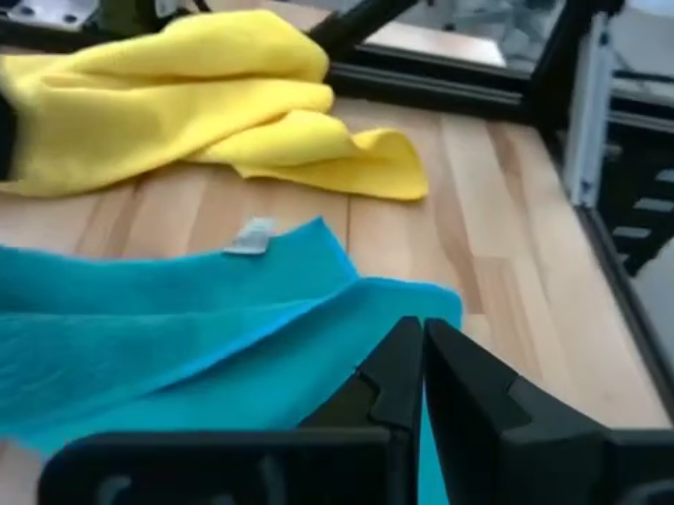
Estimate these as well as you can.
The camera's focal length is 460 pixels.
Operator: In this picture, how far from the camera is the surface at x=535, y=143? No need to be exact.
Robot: 39 cm
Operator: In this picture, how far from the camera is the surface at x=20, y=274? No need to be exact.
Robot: 23 cm
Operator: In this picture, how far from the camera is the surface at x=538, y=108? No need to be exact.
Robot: 40 cm
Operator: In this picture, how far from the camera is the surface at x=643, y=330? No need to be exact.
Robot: 27 cm
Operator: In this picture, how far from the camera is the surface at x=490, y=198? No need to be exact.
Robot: 33 cm
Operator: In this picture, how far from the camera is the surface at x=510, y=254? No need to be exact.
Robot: 30 cm
